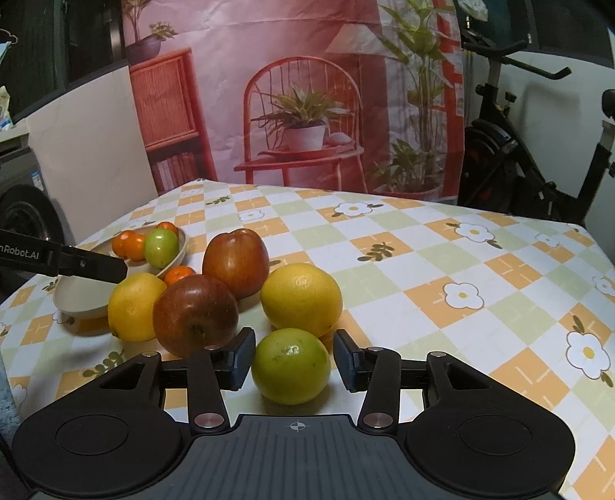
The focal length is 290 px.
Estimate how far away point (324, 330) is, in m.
0.195
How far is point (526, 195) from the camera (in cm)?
85.4
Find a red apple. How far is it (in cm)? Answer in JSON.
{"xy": [195, 313], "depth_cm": 18.1}
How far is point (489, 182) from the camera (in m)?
1.014
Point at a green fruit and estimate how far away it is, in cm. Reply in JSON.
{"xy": [291, 365], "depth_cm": 12.9}
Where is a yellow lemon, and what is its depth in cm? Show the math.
Position in the image: (300, 295)
Edges: (261, 290), (342, 306)
Size in the image = sqrt((342 - 261)^2 + (306 - 290)^2) = 83 px
Real size ≈ 5.9 cm
Depth = focal length * real size / size in the image = 290 * 5.9 / 83 = 20.6 cm
